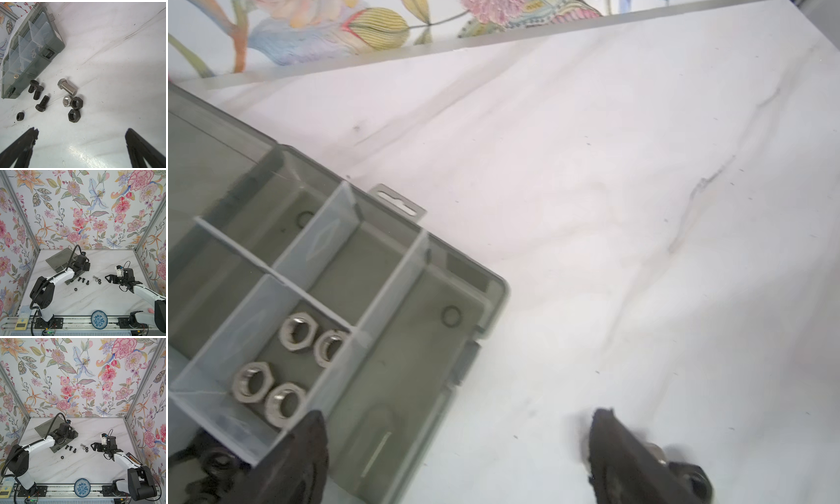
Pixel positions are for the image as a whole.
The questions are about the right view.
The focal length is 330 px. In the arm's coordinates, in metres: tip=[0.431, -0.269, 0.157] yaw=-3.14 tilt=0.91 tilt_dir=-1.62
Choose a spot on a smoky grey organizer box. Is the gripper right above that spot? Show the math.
Smoky grey organizer box: pixel (467, 270)
Spot straight below the gripper: (443, 421)
Gap right in the picture ≈ 0.015 m
Gap up in the picture ≈ 0.087 m
Picture right, in the arm's axes = (cos(yaw), sin(yaw)) = (cos(-3.14), sin(-3.14)) = (-1.000, -0.002)
Picture up, in the arm's axes = (-sin(yaw), cos(yaw)) = (0.002, -1.000)
Move = gap right × picture right + gap up × picture up = 0.015 × (-1.000, -0.002) + 0.087 × (0.002, -1.000) = (-0.015, -0.087) m
New position = tip + move = (0.431, -0.269) + (-0.015, -0.087) = (0.416, -0.356) m
Length of the move = √((-0.015)² + (-0.087)²) = 0.088 m
Lined up (within 0.02 m)? 0.088 ≥ 0.02, so no
